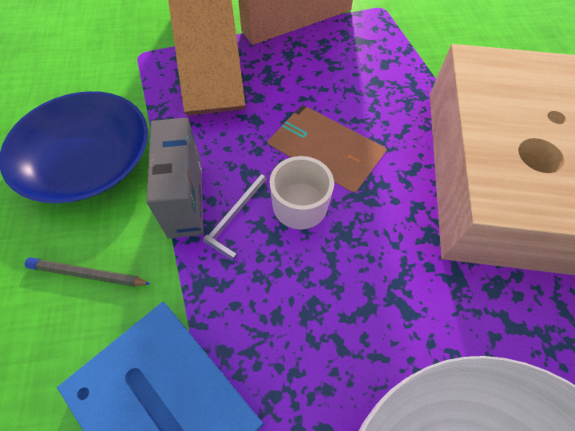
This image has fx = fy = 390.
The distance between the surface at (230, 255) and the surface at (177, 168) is 6.8 centimetres.
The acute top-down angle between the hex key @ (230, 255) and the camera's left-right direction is 56 degrees.
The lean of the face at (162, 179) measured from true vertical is 90 degrees.
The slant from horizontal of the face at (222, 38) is 34 degrees.
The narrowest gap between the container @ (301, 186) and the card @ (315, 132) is 1.2 centimetres.
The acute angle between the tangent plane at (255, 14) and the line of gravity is 0 degrees.
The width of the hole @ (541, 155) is 2.9 centimetres.
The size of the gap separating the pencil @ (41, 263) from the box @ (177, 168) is 3.3 centimetres.
